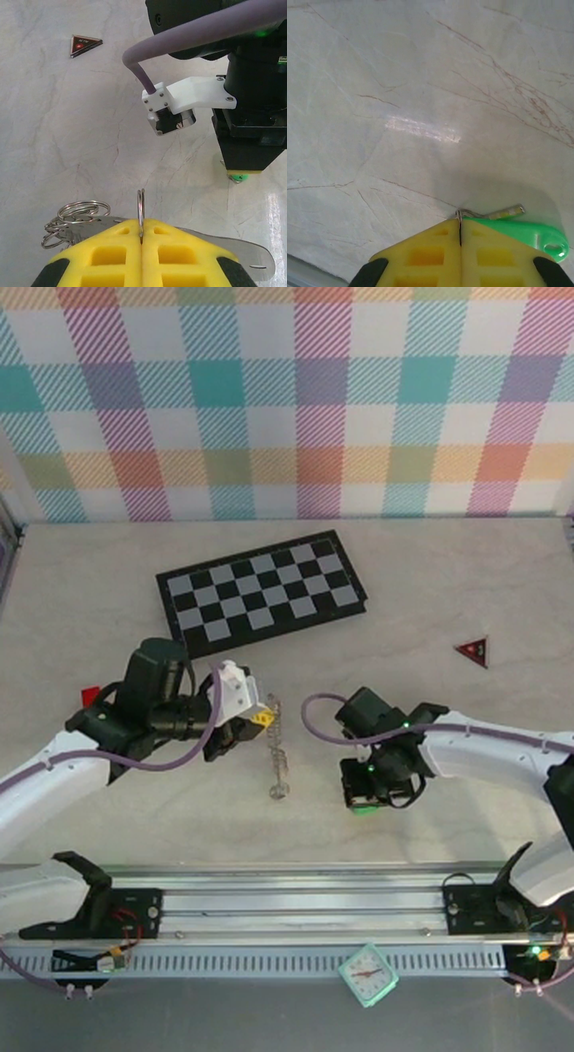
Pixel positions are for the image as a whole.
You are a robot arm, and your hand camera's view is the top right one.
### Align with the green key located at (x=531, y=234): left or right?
With the gripper as reference, the green key located at (x=531, y=234) sits to the right.

